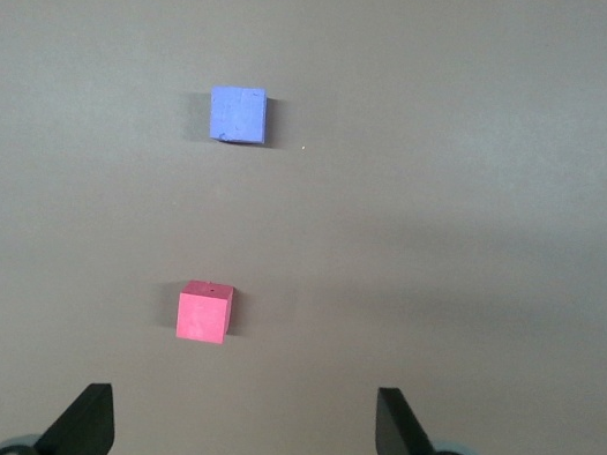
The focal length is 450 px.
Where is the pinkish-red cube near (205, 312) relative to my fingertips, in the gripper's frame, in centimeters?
7.4 centimeters left, then 5.6 centimeters down, then 38.6 centimeters forward
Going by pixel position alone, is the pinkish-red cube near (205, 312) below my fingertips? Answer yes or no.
No
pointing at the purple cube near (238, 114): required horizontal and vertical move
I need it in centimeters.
3.1 centimeters left, then 17.9 centimeters up
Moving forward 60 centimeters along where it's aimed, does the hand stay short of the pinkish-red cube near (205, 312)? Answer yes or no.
No
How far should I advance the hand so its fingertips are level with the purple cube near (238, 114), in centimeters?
36.4 centimeters
